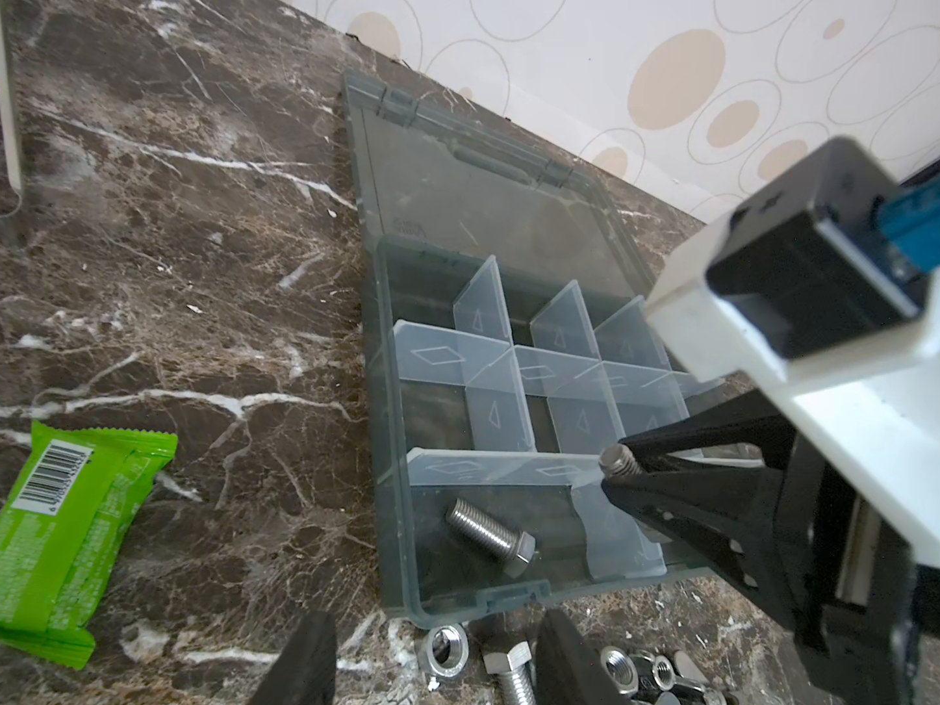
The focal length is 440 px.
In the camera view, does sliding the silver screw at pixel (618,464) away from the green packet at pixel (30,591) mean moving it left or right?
Right.
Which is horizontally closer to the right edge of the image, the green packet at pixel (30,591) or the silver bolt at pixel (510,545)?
The silver bolt.
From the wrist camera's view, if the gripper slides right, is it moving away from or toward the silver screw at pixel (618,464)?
Toward.
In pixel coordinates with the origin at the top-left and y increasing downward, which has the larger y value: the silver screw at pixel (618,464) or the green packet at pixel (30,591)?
The green packet.
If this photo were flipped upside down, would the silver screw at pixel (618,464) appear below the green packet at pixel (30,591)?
Yes.
